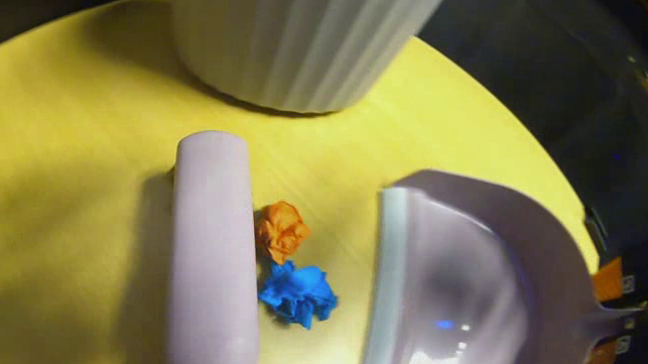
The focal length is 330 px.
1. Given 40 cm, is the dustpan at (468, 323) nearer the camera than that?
Yes.
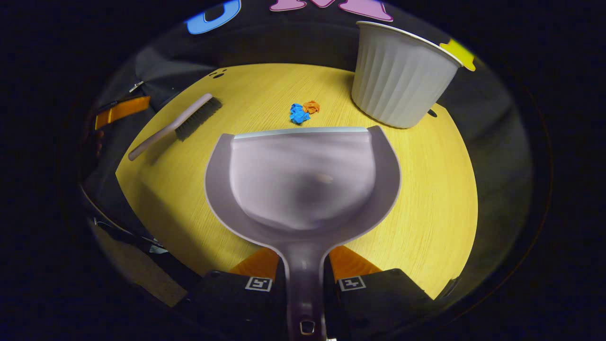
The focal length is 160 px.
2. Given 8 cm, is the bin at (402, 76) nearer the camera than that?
No.
